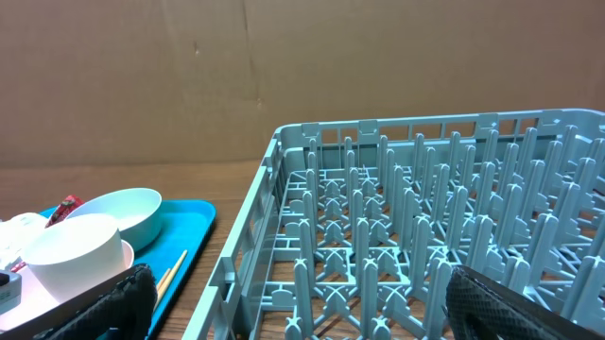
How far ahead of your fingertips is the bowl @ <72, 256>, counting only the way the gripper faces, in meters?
0.132 m
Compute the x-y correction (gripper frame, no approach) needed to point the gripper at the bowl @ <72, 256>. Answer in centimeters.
left by 19.6 cm, down by 10.6 cm
